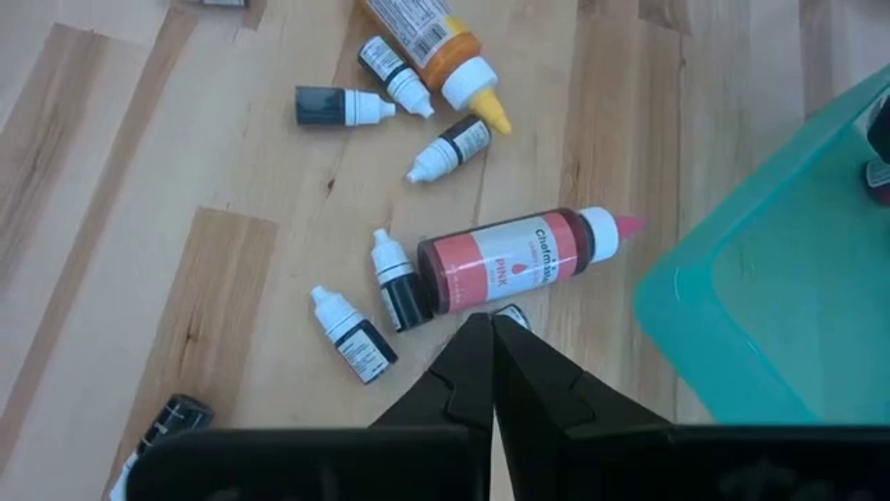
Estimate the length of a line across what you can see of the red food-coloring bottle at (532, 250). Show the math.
True span ≈ 3.3 cm
Edge pixels: (524, 217), (542, 285)
Apparent span = √((542 - 524)² + (285 - 217)²) = 70 px
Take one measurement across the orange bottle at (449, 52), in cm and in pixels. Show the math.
True span ≈ 3.3 cm
Edge pixels: (422, 75), (472, 34)
Apparent span = √((472 - 422)² + (75 - 34)²) = 65 px
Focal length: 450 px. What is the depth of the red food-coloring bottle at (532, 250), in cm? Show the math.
Depth = focal length · true span / apparent span = 450 · 3.3 / 70 = 21.2 cm
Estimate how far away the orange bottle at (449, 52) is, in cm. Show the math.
Depth = focal length · true span / apparent span = 450 · 3.3 / 65 = 22.8 cm
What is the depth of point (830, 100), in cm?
31.9
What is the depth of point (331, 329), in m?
0.197
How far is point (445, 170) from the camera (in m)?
0.229
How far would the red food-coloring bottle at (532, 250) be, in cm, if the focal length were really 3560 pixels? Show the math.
Depth = focal length · true span / apparent span = 3560 · 3.3 / 70 = 167.8 cm
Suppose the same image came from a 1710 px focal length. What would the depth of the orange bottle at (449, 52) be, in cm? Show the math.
Depth = focal length · true span / apparent span = 1710 · 3.3 / 65 = 86.8 cm
